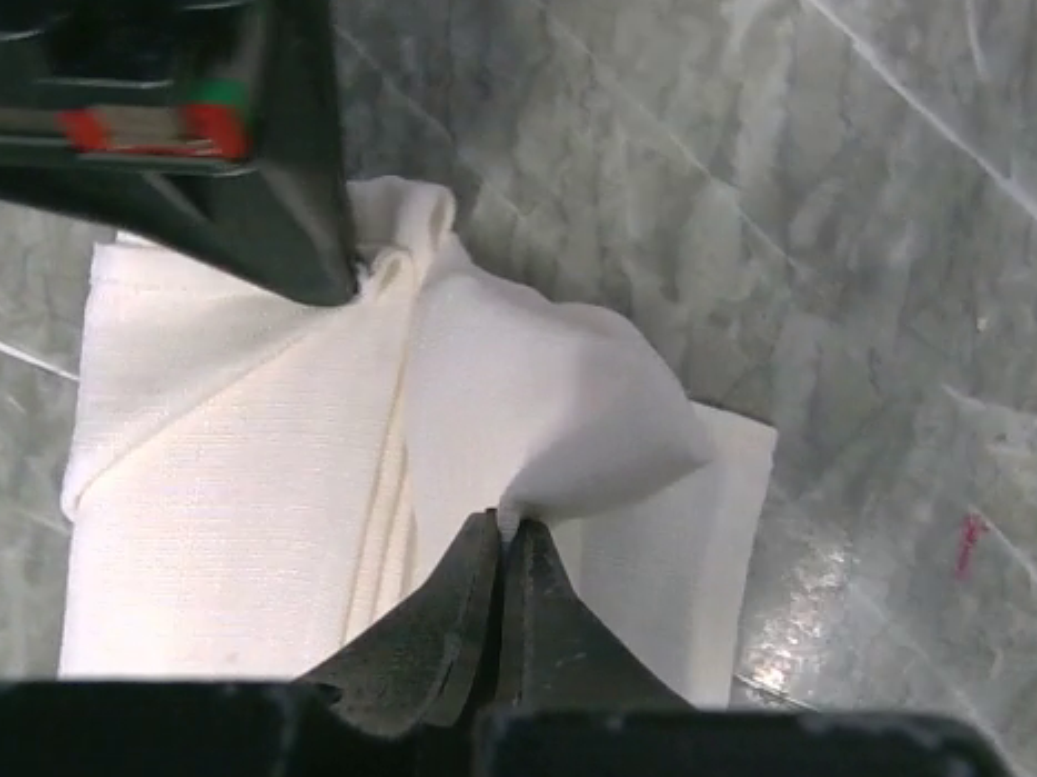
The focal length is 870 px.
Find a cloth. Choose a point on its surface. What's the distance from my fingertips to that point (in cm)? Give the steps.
Where the fingertips would meet: pixel (512, 542), depth ≈ 14.9 cm
Cloth: pixel (280, 460), depth ≈ 19.3 cm
Forward = object depth - fingertip depth = 19.3 - 14.9 = 4.4 cm
Right of the fingertips ≈ -5.3 cm
Down from the fingertips ≈ -1.3 cm
Straight-line distance = √(forward² + right² + down²) = √(4.4² + (-5.3)² + (-1.3)²) = 7.0 cm
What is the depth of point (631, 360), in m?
0.174
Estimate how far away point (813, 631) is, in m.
0.193
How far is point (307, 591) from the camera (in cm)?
19.6
